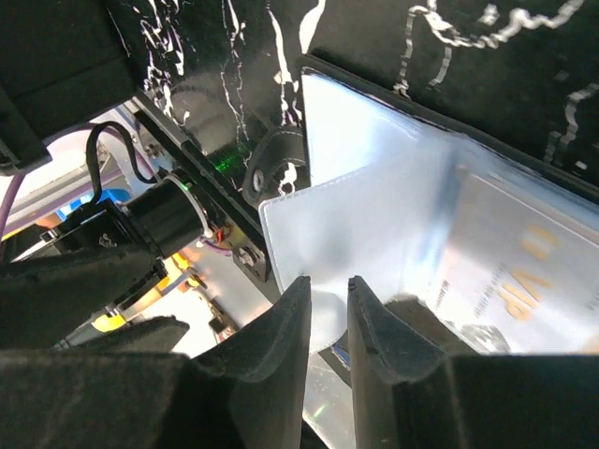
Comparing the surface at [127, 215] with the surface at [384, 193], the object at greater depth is the surface at [127, 215].
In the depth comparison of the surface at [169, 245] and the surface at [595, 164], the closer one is the surface at [595, 164].
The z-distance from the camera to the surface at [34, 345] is 0.169 meters.
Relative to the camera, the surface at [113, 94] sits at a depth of 0.338 meters.
